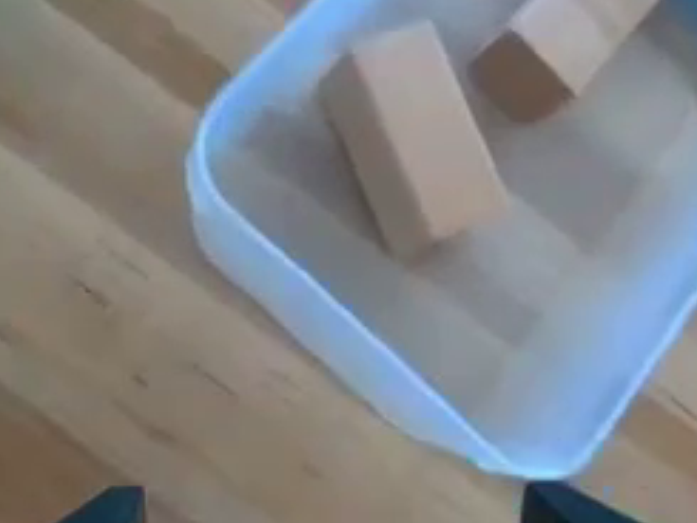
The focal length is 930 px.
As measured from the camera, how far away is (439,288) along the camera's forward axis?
12.09 inches

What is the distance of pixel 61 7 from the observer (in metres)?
0.28

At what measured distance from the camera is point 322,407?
0.29 metres

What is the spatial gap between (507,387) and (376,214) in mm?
73

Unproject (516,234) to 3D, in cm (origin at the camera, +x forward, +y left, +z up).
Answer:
(31.8, -5.5, 0.8)

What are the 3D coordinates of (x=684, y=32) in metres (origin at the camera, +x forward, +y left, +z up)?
(0.344, -0.116, 0.079)

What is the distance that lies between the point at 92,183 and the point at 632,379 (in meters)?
0.16

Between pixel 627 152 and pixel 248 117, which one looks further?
pixel 627 152

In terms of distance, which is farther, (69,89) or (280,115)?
(280,115)

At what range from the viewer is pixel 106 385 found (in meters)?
0.26

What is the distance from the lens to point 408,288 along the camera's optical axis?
0.994ft

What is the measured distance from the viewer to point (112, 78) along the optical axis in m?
0.28

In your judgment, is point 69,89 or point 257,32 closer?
point 69,89

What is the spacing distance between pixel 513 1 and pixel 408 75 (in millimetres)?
73

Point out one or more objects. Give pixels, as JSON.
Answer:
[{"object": "clear bin", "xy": [539, 163]}]

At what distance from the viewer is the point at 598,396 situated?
0.25 m

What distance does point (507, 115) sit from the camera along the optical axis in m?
0.32

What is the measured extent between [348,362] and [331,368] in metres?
0.03
